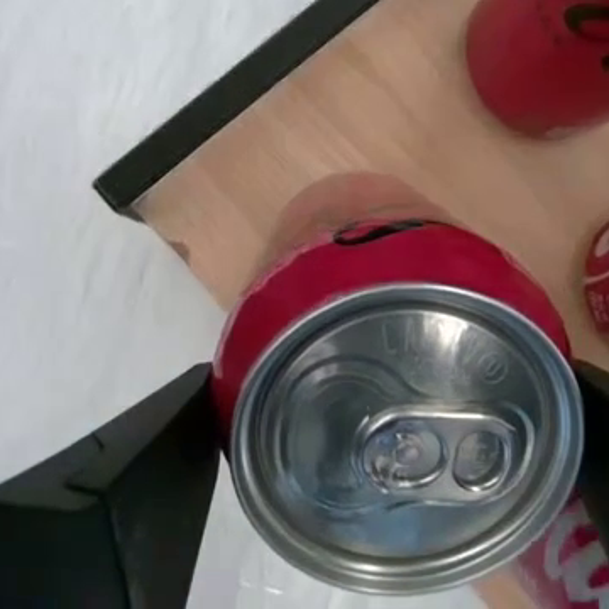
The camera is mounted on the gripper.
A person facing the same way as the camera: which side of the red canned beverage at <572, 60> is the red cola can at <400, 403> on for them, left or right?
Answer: left
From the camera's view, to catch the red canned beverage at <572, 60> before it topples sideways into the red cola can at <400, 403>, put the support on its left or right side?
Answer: left
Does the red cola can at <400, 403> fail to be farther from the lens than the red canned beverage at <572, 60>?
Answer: yes
